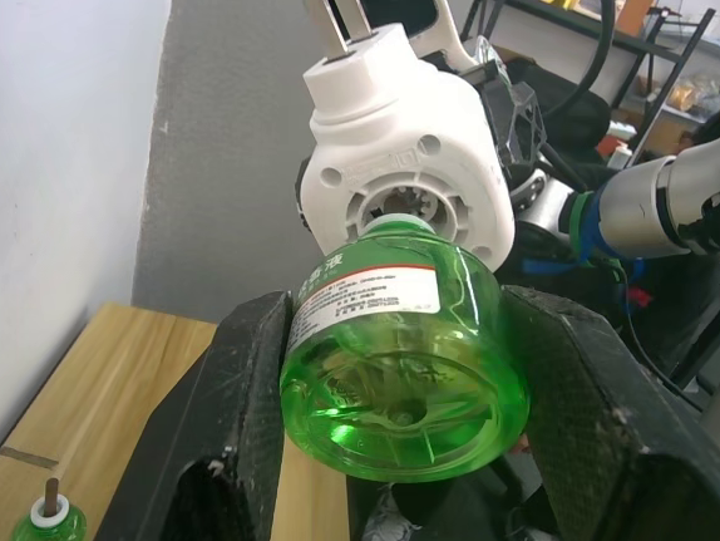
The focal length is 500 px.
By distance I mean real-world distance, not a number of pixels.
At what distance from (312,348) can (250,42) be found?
641mm

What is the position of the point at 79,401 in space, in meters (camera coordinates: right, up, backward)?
(-0.251, -0.117, -0.439)

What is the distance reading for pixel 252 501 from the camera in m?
0.063

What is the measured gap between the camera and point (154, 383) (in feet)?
1.596

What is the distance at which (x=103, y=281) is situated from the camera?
23.38 inches

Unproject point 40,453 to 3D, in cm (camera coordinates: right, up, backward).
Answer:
(-25.1, -14.4, -38.5)

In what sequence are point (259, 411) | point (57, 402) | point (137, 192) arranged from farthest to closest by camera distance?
point (137, 192), point (57, 402), point (259, 411)

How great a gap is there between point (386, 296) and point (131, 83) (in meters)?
0.570

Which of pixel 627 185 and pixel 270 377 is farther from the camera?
pixel 627 185

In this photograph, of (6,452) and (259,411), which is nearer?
(259,411)

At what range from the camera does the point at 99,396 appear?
451mm

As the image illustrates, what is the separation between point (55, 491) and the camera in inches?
12.28

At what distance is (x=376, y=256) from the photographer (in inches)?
3.58

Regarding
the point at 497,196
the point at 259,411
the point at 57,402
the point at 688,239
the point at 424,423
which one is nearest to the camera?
the point at 259,411

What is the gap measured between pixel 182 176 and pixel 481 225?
2.187 feet

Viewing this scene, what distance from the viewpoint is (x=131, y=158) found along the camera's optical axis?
0.598 metres

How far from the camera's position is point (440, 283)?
0.280ft

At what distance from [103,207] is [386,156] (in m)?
0.500

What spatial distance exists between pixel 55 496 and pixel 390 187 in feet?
1.052

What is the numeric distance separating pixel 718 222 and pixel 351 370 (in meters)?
0.290

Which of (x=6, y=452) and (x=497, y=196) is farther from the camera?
(x=6, y=452)

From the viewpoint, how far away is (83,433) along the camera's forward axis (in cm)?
41.2

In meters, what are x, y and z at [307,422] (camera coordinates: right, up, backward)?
(-0.010, -0.027, -0.090)
